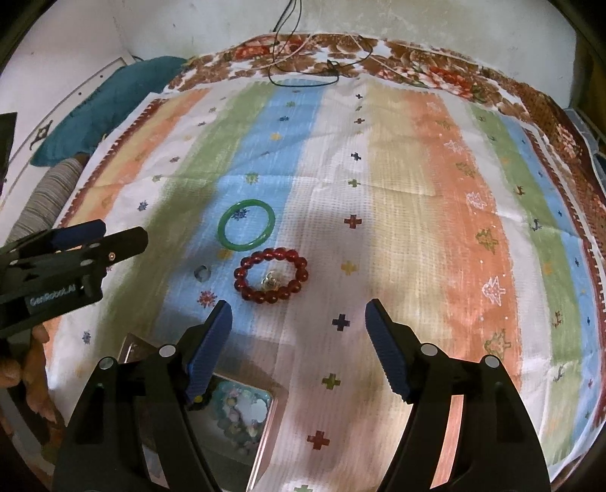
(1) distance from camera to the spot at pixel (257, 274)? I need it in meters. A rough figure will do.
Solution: 0.24 meters
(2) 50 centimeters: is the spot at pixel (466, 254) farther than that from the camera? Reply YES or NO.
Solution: NO
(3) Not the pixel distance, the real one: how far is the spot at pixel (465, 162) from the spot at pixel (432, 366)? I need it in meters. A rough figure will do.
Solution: 0.39 meters
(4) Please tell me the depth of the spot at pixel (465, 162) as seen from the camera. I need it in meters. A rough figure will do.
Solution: 0.31 meters
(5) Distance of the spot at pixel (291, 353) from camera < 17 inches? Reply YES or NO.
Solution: YES
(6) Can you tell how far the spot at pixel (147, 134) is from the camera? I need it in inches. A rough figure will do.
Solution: 18 inches
